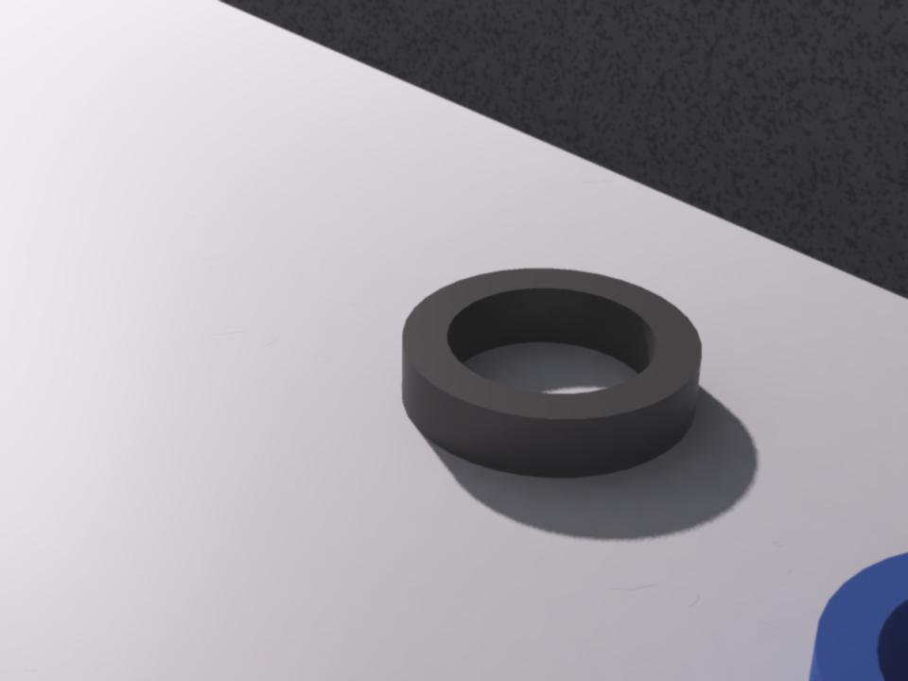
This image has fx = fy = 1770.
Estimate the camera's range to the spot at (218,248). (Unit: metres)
Around 0.749 m.
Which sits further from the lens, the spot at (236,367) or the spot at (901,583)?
The spot at (236,367) is the more distant one.
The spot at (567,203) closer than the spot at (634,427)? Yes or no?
No.
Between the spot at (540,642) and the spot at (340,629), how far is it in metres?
That's roughly 0.060 m.
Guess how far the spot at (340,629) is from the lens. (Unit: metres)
Somewhere near 0.535 m.
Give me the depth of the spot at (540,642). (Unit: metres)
Somewhere near 0.532 m.
